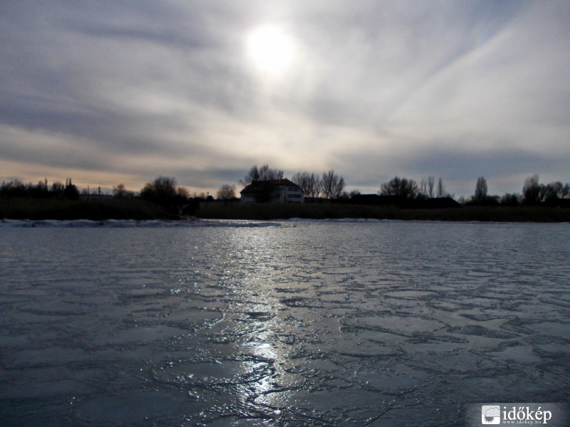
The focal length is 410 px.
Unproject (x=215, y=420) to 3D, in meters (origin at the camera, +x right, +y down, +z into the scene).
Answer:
(-0.27, 0.82, 1.59)

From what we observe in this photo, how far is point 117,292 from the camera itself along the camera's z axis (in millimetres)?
3826

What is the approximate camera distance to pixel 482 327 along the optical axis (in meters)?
2.87

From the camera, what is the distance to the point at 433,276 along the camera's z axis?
496 cm

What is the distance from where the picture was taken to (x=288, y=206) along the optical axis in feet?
96.0

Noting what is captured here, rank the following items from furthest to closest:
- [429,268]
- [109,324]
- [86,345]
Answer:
[429,268] → [109,324] → [86,345]

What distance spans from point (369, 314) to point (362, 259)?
3400 millimetres

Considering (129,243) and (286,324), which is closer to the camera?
(286,324)

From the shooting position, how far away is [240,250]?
7645mm

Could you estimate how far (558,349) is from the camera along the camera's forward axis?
2.42 meters

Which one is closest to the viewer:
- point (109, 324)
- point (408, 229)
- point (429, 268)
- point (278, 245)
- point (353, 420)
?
point (353, 420)

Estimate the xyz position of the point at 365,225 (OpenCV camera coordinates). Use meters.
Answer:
(4.03, 0.62, 20.20)

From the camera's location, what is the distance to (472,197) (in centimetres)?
6619

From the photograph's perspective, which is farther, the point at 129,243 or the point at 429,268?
the point at 129,243

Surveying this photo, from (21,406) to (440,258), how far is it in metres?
6.29

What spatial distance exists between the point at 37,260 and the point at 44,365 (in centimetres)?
457

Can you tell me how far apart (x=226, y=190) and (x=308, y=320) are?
3033 inches

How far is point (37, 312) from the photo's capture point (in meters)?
3.08

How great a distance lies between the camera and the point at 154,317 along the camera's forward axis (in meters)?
3.00

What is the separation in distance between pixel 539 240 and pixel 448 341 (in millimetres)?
10319

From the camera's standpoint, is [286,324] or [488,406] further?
[286,324]

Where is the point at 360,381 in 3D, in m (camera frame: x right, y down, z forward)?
(0.37, 0.82, 1.98)

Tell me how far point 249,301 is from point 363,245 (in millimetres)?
5835
